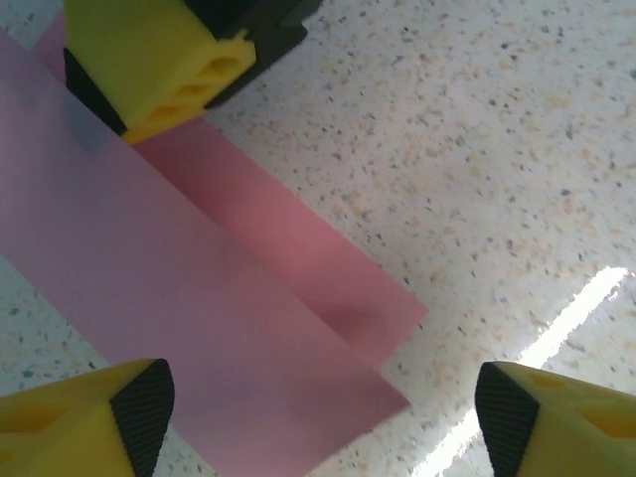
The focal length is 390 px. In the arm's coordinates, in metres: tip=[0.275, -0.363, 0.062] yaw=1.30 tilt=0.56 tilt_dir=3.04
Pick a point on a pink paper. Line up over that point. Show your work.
Pink paper: at (348, 290)
Where the gripper would land: (338, 341)
Offset right in the picture ≈ 0.004 m
Offset up in the picture ≈ 0.019 m
Picture right, in the arm's axes = (cos(yaw), sin(yaw)) = (cos(1.30), sin(1.30)) = (0.267, 0.964)
Picture up, in the arm's axes = (-sin(yaw), cos(yaw)) = (-0.964, 0.267)
Move = offset right × picture right + offset up × picture up = 0.004 × (0.267, 0.964) + 0.019 × (-0.964, 0.267) = (-0.017, 0.009) m
Target = tip + move = (0.275, -0.363) + (-0.017, 0.009) = (0.258, -0.354) m
Length of the move = √((-0.017)² + 0.009²) = 0.019 m
Lined up already (within 0.02 m)? 0.019 < 0.02, so yes
